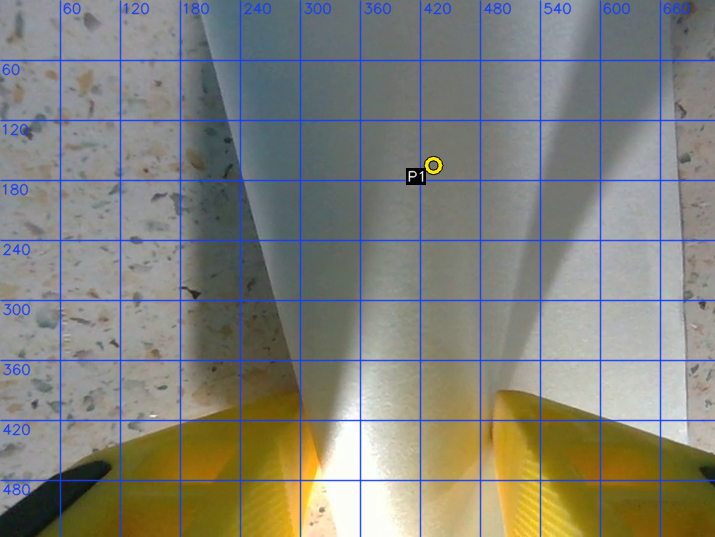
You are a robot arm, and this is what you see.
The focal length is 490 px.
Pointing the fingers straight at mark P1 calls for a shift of one centimetre to the right and four centimetres up.
